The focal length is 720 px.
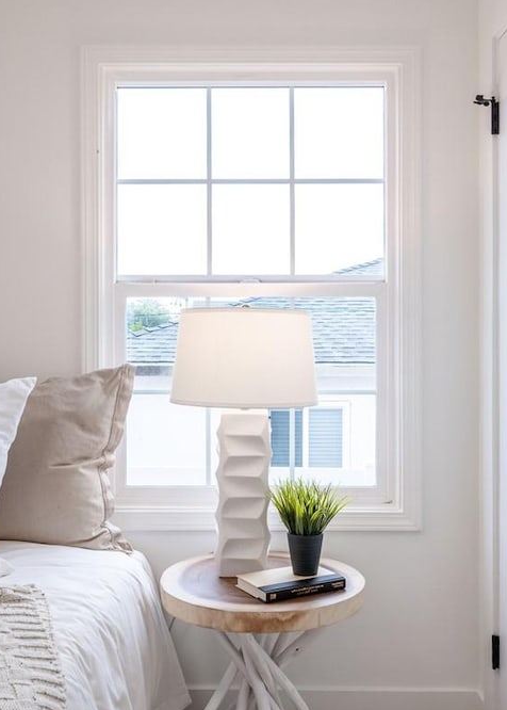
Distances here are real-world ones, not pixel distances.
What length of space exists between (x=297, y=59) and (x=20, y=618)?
6.06 feet

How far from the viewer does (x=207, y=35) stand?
2362 mm

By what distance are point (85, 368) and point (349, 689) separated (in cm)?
136

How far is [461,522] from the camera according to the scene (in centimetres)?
231

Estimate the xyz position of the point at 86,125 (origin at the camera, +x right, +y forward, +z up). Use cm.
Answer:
(-55, 239, 75)

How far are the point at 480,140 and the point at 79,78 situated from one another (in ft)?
4.35

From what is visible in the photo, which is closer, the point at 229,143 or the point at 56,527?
the point at 56,527

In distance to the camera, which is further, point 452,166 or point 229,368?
point 452,166

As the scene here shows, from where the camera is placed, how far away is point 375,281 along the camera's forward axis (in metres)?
2.41

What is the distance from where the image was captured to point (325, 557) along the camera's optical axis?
91.4 inches

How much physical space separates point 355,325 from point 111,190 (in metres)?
0.94

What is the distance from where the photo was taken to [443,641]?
2296 millimetres

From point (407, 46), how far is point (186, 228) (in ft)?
3.06

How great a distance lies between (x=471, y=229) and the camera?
232 cm

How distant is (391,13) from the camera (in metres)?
2.33

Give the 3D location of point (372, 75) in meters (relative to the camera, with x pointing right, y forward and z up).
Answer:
(0.39, 2.38, 0.92)

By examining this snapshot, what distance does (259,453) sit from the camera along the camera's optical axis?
194 cm

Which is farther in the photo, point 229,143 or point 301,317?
point 229,143

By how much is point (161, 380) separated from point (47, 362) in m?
0.38

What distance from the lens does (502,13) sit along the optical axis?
6.84 feet

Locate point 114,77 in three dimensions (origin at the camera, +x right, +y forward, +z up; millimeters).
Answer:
(-461, 2419, 922)
